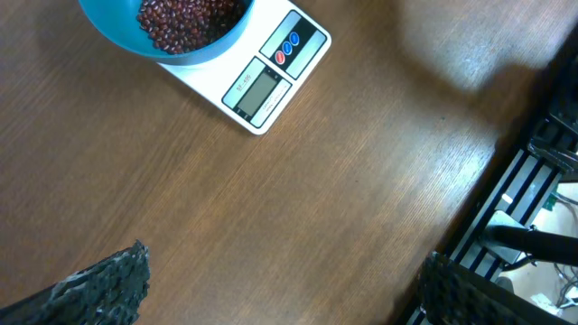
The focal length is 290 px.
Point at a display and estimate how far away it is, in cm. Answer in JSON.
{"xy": [264, 85], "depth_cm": 34.4}
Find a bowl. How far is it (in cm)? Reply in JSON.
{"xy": [111, 13], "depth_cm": 28.5}
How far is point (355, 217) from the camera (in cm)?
35.5
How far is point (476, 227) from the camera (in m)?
0.342
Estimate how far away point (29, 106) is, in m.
0.349
